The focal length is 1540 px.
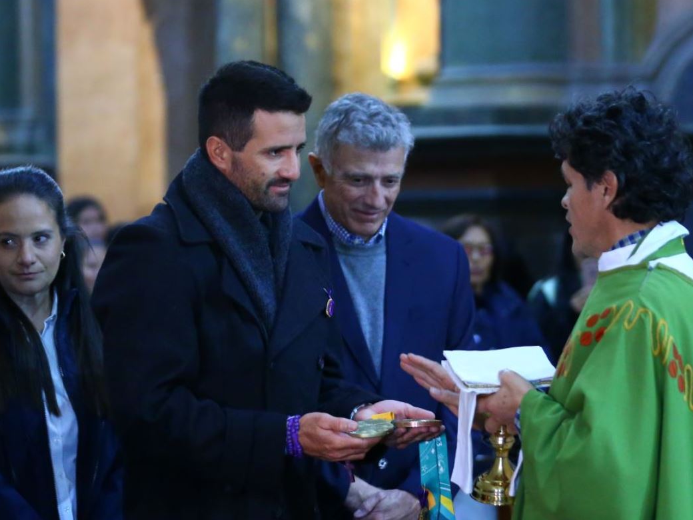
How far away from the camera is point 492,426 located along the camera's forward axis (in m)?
3.19

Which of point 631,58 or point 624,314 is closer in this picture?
point 624,314

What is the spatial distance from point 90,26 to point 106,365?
20.6 ft

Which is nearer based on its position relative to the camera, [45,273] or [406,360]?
[406,360]

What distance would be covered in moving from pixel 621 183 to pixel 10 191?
172cm

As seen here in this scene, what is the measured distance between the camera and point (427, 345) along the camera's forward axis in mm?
4021

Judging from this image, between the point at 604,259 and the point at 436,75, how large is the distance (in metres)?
5.50

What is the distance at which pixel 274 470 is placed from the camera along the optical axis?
10.5ft

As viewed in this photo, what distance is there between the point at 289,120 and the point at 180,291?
45cm

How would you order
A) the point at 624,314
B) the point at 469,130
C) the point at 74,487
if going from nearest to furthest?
the point at 624,314 → the point at 74,487 → the point at 469,130

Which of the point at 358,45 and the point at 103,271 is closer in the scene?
the point at 103,271

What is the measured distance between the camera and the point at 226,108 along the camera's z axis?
3370 mm

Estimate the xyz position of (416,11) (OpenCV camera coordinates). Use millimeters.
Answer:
(412, -1470, 9144)

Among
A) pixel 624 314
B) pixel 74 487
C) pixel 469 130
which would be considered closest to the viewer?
pixel 624 314

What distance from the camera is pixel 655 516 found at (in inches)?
114

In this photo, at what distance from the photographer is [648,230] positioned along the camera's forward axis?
10.0 feet

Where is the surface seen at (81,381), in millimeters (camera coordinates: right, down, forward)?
(-673, 309, 3890)

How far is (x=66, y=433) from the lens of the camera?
384 centimetres

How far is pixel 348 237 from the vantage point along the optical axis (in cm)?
406

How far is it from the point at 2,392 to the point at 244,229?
0.84 m

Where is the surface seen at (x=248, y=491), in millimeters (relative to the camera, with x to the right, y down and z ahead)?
(-211, 497, 3301)

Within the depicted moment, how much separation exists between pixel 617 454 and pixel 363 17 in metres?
6.39

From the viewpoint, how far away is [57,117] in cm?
952
